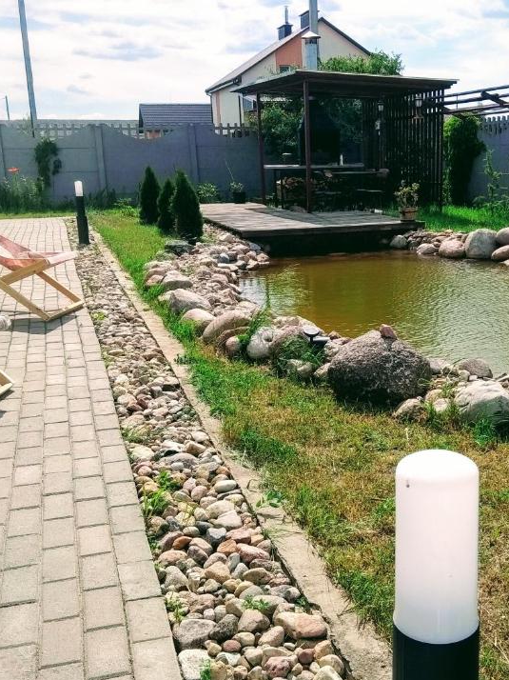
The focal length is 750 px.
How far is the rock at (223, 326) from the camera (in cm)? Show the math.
Edge pixels: (201, 339), (249, 315)
Physical size ≈ 39.6 cm
Size in pixels = √((249 − 201)² + (339 − 315)²) = 54 px
Depth = focal length × physical size / size in pixels = 750 × 39.6 / 54 = 550.0 cm
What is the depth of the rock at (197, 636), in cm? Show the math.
Edge pixels: (172, 629), (214, 629)
Physical size ≈ 12.5 cm
Size in pixels = 214 − 172 = 42 px
Depth = focal length × physical size / size in pixels = 750 × 12.5 / 42 = 223.2 cm
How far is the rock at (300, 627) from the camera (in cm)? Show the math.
Edge pixels: (275, 624), (326, 624)
Physical size ≈ 15.6 cm
Size in pixels = 326 − 275 = 51 px
Depth = focal length × physical size / size in pixels = 750 × 15.6 / 51 = 229.4 cm
